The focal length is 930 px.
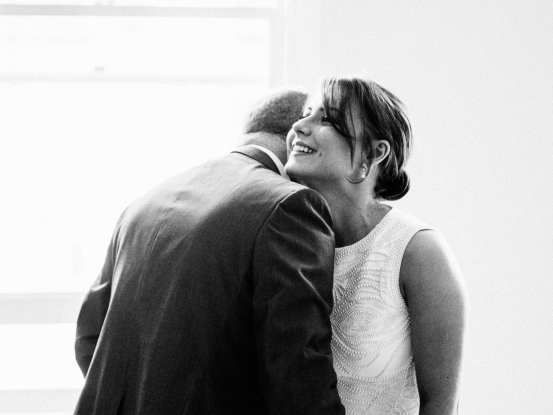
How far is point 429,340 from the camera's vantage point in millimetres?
1756

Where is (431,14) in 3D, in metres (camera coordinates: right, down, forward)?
(0.47, -0.59, 2.91)

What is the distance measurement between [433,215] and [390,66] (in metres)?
0.47

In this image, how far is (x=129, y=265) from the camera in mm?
1826

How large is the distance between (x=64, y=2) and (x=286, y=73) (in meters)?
0.71

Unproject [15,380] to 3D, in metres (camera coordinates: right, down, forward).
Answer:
(-0.80, 0.53, 2.80)

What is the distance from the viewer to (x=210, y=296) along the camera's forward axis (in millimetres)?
1710

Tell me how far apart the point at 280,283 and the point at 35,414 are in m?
1.35

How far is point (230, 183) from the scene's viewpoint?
5.85 ft

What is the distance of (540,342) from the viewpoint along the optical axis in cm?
302

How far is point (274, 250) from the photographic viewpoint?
1666 mm

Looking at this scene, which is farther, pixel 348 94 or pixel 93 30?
pixel 93 30

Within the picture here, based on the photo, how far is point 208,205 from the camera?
176 cm

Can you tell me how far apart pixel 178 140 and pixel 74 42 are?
1.43ft

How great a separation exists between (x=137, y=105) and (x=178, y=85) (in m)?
0.14

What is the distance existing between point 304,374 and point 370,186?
429mm

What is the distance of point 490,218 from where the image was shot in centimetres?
297

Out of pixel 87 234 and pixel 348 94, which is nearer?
pixel 348 94

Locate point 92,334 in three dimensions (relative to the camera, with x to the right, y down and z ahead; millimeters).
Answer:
(-416, 287, 2076)

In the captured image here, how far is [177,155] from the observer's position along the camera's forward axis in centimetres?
289
